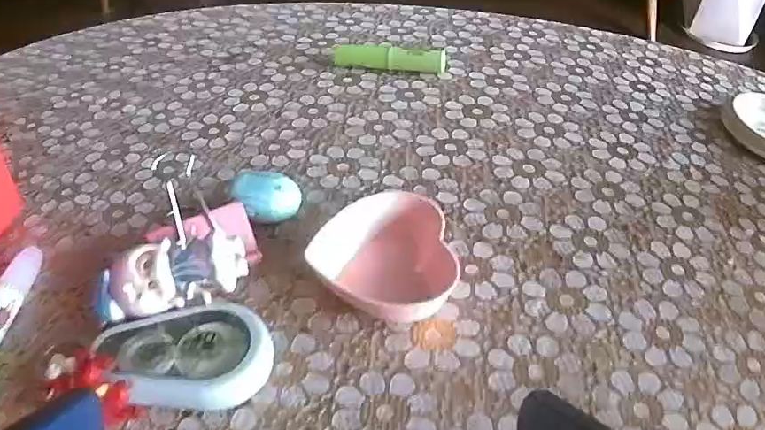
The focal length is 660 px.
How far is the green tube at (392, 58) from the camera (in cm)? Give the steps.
Actual size ≈ 8.2 cm
Edge pixels: (333, 53), (446, 63)
Apparent size = √((446 - 333)² + (63 - 53)²) = 113 px
Depth = focal length × actual size / apparent size = 660 × 8.2 / 113 = 47.9 cm
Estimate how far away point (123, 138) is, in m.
0.428
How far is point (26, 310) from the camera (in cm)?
31.7
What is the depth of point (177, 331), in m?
0.281
